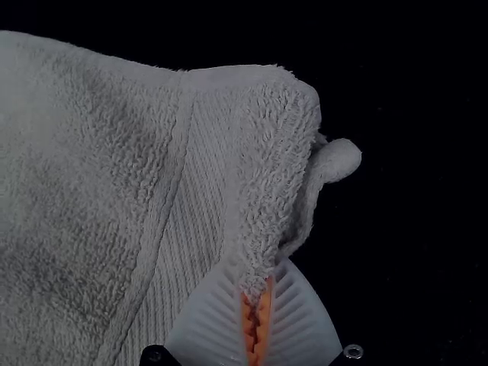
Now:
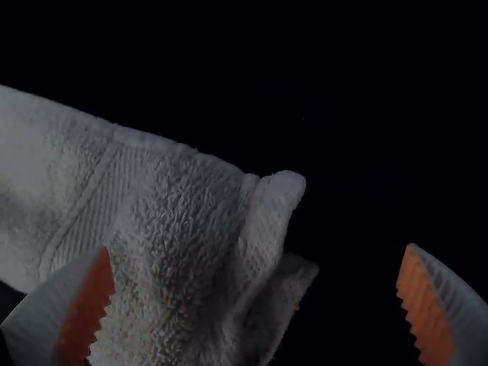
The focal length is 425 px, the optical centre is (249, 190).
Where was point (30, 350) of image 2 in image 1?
on the gripper
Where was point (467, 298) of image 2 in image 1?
on the gripper
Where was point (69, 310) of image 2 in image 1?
on the gripper
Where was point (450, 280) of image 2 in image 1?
on the gripper
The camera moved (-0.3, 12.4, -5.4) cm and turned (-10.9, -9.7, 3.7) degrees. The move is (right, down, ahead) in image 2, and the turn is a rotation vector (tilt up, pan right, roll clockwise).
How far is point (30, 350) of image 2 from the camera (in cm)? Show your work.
Match in image 1: it moves with the camera, so can't triangulate
Depth by eye ≈ 7.2 cm
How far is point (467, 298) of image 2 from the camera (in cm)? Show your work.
Match in image 1: it moves with the camera, so can't triangulate
Depth by eye ≈ 8.7 cm
